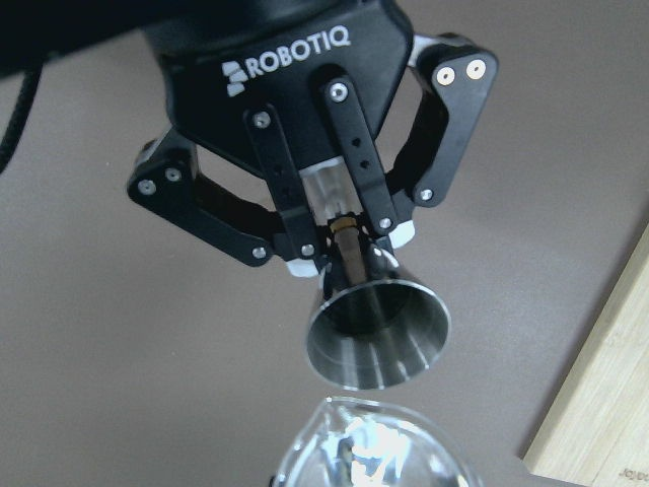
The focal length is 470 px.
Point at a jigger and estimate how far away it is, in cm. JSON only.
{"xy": [377, 335], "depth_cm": 17.3}
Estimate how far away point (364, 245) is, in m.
0.18
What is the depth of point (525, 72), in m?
0.33
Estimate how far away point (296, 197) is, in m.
0.17
